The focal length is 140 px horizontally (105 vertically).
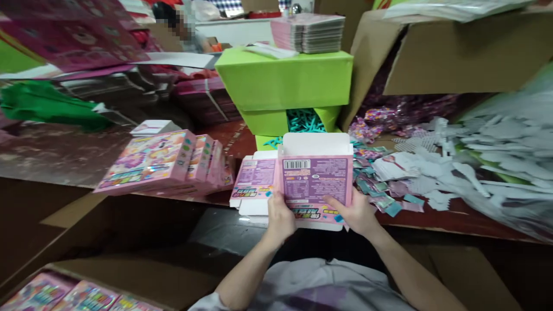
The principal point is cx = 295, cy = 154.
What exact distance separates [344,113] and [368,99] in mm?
109

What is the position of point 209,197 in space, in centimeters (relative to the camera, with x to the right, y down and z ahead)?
(-49.8, 33.2, 79.8)

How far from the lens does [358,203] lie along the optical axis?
240 mm

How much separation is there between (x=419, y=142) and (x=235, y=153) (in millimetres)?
786

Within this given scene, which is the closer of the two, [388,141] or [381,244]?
[381,244]

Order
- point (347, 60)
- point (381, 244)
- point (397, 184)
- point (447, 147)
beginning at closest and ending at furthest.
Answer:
1. point (381, 244)
2. point (347, 60)
3. point (397, 184)
4. point (447, 147)

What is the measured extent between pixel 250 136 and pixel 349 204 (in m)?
0.60

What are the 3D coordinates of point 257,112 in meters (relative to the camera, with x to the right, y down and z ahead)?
(-0.145, -0.218, 0.534)

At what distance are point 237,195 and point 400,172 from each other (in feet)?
1.73

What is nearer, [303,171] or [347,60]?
[303,171]

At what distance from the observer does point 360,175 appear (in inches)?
19.50

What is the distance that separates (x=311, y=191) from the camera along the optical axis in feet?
0.85

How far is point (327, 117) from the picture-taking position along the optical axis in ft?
1.78

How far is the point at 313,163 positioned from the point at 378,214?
0.37 meters

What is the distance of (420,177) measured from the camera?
47.7 cm

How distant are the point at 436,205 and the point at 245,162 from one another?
650 mm

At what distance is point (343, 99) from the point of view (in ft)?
1.63

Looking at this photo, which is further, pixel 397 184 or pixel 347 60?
pixel 397 184

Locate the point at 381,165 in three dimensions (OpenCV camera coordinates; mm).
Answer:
(305, 49, 483)

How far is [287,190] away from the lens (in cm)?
25.6

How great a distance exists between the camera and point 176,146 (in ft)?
1.01

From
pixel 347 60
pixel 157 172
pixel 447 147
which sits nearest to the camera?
pixel 157 172

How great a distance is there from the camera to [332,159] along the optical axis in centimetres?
23.9
